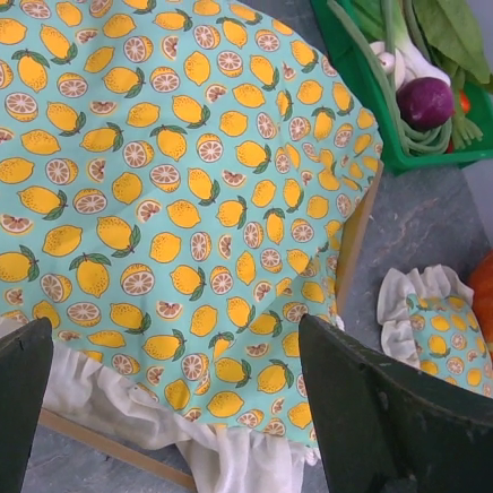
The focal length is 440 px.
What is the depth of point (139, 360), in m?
0.300
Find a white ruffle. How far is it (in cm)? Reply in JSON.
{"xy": [245, 469], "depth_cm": 31.2}
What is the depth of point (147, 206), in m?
0.283
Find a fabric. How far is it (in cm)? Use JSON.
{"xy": [431, 330], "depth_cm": 51.7}
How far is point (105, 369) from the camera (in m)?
0.315
